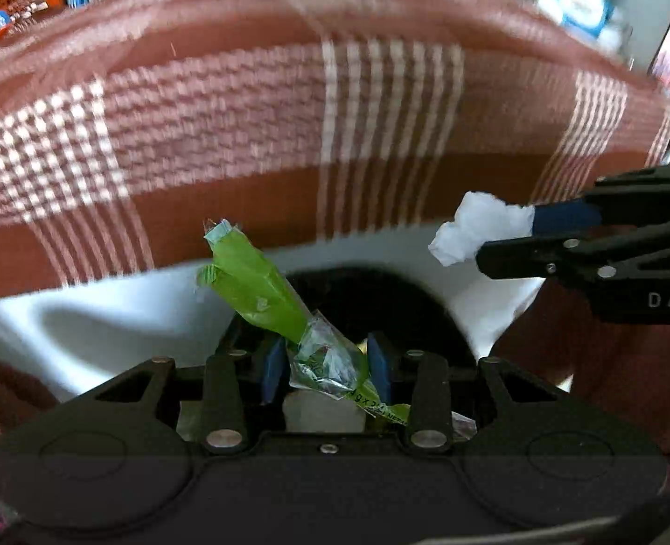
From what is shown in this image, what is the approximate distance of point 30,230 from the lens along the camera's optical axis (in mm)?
170

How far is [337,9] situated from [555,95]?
0.580 feet

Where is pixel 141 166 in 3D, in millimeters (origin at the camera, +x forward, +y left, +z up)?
(171, 111, 59)

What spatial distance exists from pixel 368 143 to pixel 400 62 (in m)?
0.056

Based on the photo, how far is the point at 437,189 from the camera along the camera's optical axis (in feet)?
0.839

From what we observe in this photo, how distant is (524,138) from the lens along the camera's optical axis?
226 millimetres

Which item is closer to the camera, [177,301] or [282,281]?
[282,281]

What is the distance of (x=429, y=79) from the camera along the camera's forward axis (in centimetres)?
17.7

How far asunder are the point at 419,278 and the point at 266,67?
1.135 ft

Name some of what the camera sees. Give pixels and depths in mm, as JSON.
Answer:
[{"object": "table", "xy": [237, 122], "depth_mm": 171}, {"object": "green wrapper", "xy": [256, 286], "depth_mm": 139}]

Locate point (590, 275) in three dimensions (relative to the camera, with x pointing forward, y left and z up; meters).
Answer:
(0.100, -0.091, -0.002)

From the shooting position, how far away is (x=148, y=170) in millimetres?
175

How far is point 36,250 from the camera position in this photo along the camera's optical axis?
0.183 m

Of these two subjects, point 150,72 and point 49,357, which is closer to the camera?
point 150,72

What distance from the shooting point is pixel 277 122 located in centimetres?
17.8

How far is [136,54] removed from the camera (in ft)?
0.488

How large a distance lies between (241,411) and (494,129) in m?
0.236

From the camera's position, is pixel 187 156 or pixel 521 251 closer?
pixel 521 251
